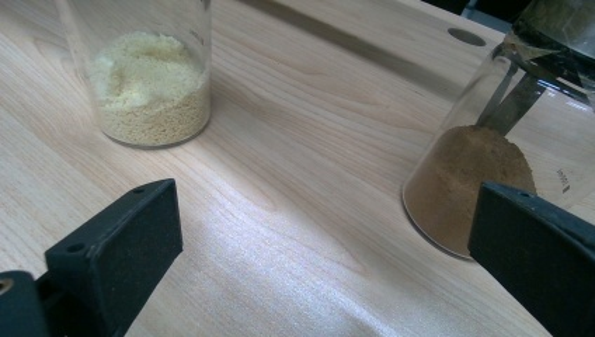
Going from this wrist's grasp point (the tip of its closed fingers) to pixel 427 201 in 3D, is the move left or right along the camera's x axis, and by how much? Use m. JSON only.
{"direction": "right", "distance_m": 0.052}

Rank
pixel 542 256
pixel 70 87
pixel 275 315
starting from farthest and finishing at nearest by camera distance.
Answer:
pixel 70 87 > pixel 275 315 > pixel 542 256

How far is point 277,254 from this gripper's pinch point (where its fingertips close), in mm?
37

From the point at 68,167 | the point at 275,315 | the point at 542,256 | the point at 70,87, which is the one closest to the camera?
the point at 542,256

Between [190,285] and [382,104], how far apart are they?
0.589ft

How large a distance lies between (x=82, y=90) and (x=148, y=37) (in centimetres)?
8.7

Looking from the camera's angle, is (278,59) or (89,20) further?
(278,59)

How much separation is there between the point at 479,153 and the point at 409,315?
6.9 cm

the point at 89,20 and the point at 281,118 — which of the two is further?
the point at 281,118

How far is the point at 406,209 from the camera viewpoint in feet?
0.519

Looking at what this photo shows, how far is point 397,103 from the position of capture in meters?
0.234

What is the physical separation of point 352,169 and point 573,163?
0.094 m

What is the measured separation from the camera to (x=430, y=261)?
5.47 inches

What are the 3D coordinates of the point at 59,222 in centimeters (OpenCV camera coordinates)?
(-9.2, 2.1, 11.8)

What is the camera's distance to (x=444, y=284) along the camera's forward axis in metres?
0.132

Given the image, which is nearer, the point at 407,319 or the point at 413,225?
the point at 407,319

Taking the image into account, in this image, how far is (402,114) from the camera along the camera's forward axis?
0.223 metres

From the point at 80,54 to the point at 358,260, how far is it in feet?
0.471

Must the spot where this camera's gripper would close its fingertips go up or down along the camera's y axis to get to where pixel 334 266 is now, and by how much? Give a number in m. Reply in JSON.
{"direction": "down", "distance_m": 0.035}

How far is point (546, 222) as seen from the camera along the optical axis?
2.58 inches

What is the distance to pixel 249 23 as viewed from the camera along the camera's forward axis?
0.926ft

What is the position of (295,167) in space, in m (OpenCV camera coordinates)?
(-0.001, 0.000, 0.164)

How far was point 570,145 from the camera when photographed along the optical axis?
97 mm

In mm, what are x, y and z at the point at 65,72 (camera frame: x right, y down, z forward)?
(-139, -58, 182)

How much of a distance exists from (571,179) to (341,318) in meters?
0.094

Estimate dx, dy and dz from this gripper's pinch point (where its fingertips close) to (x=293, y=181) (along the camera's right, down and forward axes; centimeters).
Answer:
(-1.0, 0.0, 4.4)

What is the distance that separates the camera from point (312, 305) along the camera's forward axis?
0.115 m
